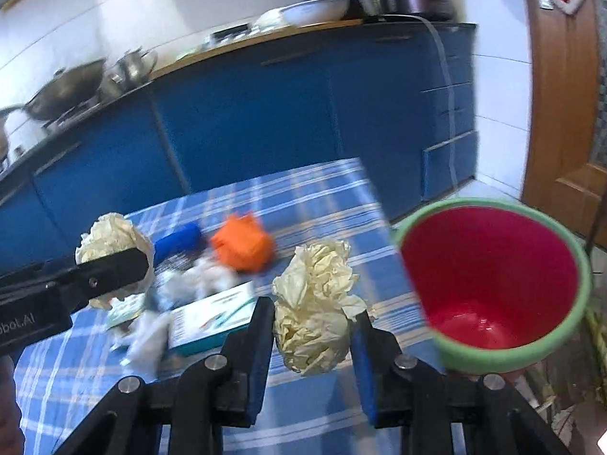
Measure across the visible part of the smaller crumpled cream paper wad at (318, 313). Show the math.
Real size ≈ 5.1 cm
Opposite edges: (299, 246), (334, 368)
Apparent size = √((334 − 299)² + (368 − 246)²) = 127 px
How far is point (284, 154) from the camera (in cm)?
82.0
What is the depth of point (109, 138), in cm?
56.6
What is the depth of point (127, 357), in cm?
21.3
